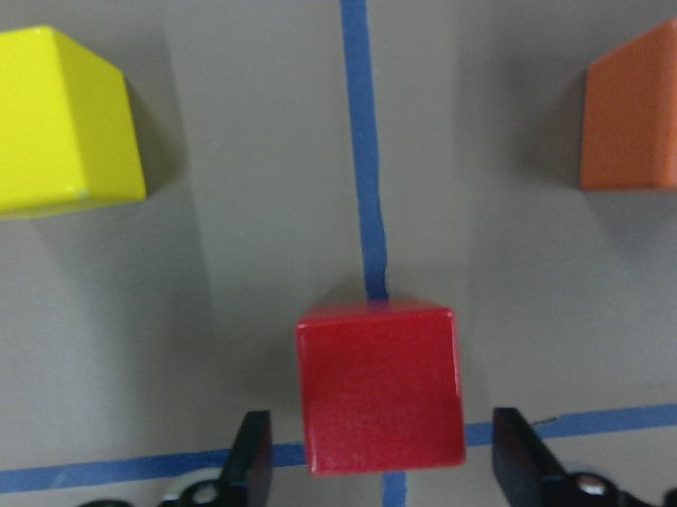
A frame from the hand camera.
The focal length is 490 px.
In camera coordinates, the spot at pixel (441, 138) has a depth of 8 in.
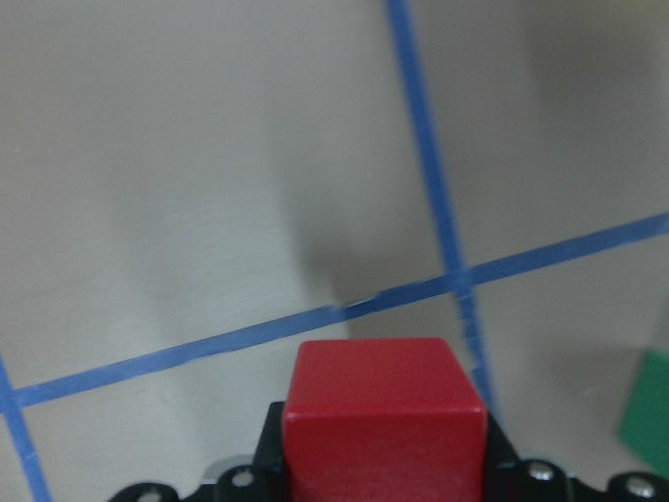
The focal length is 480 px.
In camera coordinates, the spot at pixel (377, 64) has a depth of 9 in.
